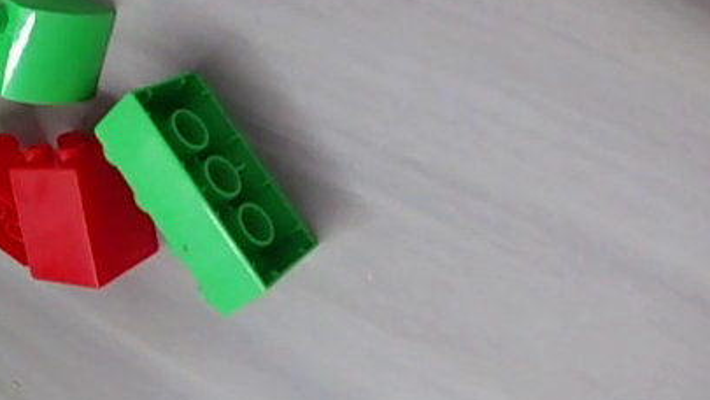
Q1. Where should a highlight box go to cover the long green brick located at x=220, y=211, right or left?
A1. left

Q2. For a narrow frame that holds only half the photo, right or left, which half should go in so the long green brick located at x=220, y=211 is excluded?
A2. right

